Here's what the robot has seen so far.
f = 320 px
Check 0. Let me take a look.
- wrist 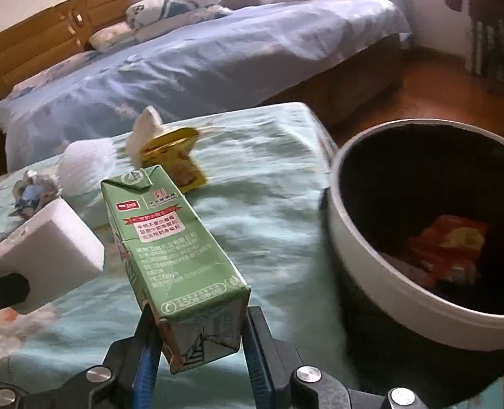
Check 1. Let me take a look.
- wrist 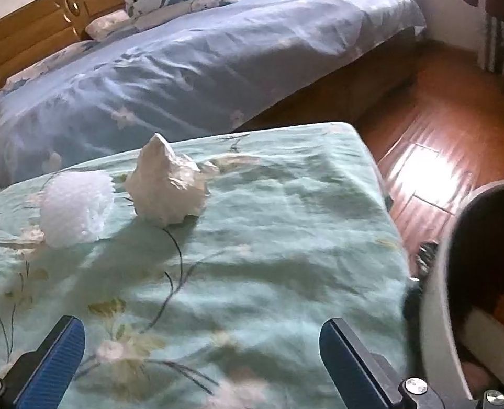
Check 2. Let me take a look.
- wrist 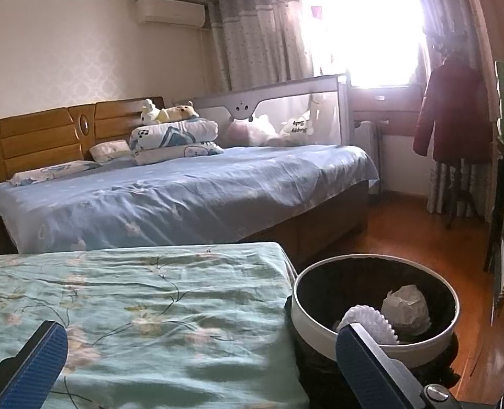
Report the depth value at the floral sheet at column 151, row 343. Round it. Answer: 32 centimeters, roughly.
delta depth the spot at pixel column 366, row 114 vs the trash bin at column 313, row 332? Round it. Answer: Around 233 centimeters, I think.
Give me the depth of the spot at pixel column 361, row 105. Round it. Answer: 262 centimeters from the camera.
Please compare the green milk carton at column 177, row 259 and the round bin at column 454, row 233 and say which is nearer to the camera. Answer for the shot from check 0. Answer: the green milk carton
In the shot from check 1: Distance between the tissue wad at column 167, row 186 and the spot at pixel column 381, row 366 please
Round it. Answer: It's about 20 centimeters.
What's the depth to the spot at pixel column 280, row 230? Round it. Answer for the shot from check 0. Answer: About 24 centimeters from the camera.
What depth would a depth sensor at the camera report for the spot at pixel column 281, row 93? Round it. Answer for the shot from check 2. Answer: Approximately 226 centimeters.
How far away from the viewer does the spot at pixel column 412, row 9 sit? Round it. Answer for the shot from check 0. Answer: About 191 centimeters.
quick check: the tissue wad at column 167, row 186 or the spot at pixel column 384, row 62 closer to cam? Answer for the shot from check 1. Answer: The tissue wad at column 167, row 186, it seems.
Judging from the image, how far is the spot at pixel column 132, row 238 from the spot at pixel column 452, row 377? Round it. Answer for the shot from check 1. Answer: 25 centimeters or so.
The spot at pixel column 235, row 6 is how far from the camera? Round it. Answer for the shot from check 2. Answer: The camera is 311 centimeters from the spot at pixel column 235, row 6.
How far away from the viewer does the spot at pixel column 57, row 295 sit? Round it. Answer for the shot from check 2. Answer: It's about 43 centimeters away.
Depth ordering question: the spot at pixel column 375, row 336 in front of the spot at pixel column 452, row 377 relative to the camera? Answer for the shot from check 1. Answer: no
